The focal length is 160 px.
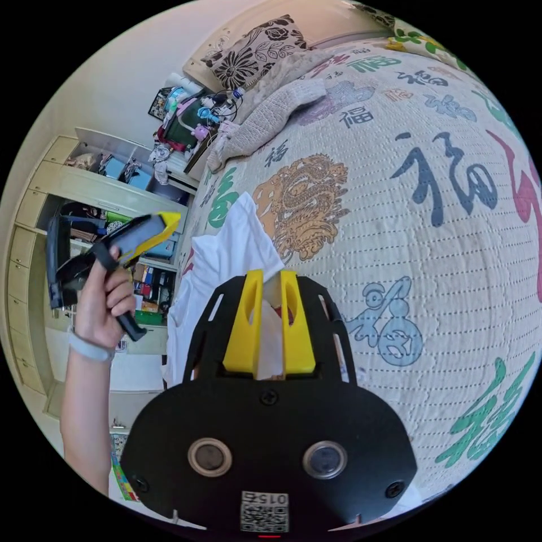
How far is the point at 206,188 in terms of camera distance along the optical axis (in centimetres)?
53.4

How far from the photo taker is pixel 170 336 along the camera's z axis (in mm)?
458

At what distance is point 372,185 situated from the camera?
0.117 meters

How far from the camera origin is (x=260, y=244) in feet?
0.690

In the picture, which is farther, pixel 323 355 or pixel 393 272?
pixel 393 272

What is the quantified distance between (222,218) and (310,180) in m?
0.212

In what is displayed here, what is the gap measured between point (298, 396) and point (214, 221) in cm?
35.7

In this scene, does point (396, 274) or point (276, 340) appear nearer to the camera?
point (396, 274)

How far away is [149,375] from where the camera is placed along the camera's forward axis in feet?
5.896

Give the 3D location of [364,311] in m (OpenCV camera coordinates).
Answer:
(0.072, 0.029, 0.106)

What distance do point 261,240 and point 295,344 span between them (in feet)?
0.543

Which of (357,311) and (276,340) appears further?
(276,340)

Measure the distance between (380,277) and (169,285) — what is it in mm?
2065

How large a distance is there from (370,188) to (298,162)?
5.01 inches

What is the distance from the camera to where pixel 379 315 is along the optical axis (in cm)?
9.7

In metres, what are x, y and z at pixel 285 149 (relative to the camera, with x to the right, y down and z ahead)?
(0.029, -0.217, 0.226)

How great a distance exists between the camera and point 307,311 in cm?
8.1

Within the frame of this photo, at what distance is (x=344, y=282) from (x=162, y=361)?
9.855 feet

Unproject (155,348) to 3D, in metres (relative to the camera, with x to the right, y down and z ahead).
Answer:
(-1.431, 0.934, 1.559)

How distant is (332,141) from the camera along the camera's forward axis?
0.529ft

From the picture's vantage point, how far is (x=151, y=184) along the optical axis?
162.8 cm

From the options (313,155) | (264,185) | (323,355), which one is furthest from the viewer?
(264,185)

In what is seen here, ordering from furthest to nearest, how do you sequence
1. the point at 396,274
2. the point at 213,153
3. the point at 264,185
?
1. the point at 213,153
2. the point at 264,185
3. the point at 396,274
